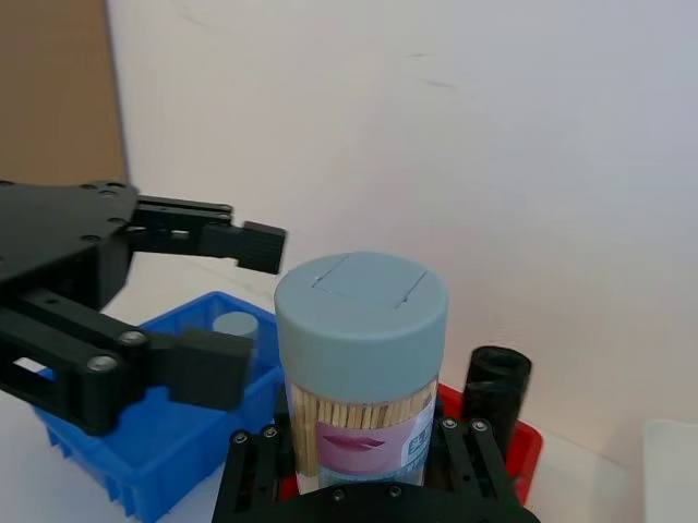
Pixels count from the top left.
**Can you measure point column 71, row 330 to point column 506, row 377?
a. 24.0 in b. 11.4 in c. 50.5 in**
b.

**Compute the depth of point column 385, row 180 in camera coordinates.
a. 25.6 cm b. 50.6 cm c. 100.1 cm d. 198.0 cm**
b.

